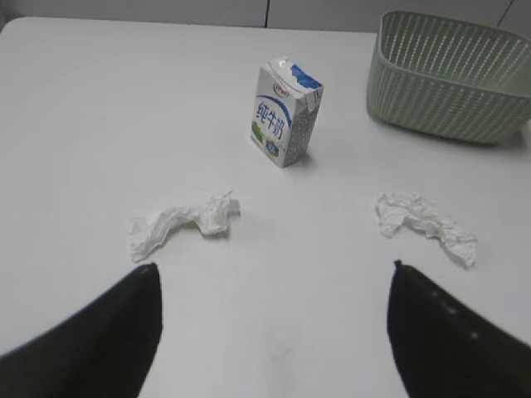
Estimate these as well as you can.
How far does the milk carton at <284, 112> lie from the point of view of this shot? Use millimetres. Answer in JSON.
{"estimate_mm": 412}
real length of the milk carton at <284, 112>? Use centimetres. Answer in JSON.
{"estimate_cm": 11.1}
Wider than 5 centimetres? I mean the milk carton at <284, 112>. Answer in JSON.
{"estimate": true}
